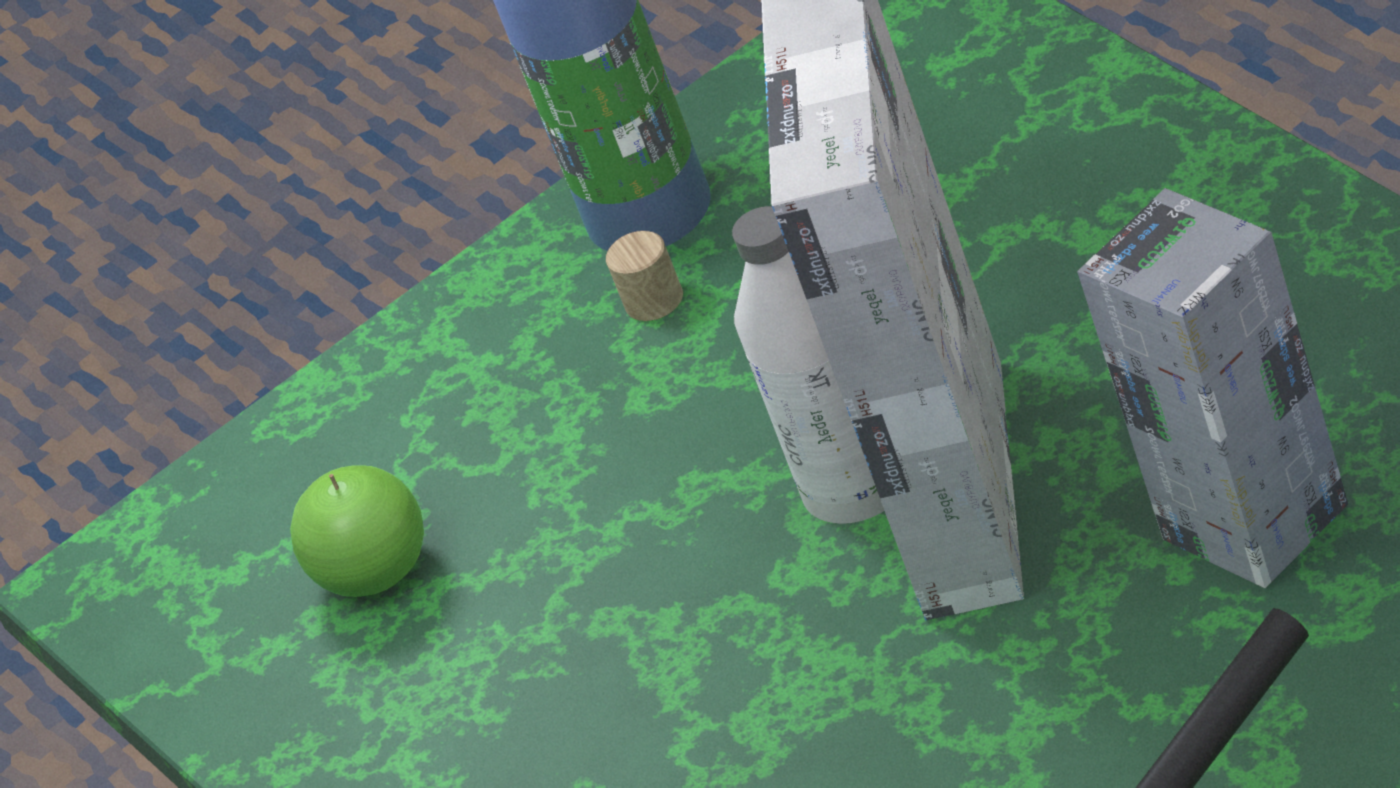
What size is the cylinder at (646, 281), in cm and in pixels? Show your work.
True span ≈ 5.1 cm
Edges: (627, 234), (661, 317)
Apparent span = √((661 - 627)² + (317 - 234)²) = 90 px
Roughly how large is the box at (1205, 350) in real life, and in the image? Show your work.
True span ≈ 21.2 cm
Edges: (1156, 196), (1277, 575)
Apparent span = √((1277 - 1156)² + (575 - 196)²) = 398 px
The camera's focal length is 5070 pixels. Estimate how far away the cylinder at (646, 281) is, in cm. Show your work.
Depth = focal length · true span / apparent span = 5070 · 5.1 / 90 = 287.3 cm
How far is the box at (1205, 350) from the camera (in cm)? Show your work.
Depth = focal length · true span / apparent span = 5070 · 21.2 / 398 = 270.1 cm
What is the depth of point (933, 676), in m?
2.616
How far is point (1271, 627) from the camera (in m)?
2.400
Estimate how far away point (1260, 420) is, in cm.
254.0
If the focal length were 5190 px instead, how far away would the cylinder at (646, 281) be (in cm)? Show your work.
Depth = focal length · true span / apparent span = 5190 · 5.1 / 90 = 294.1 cm
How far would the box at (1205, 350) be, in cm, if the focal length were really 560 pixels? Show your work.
Depth = focal length · true span / apparent span = 560 · 21.2 / 398 = 29.8 cm
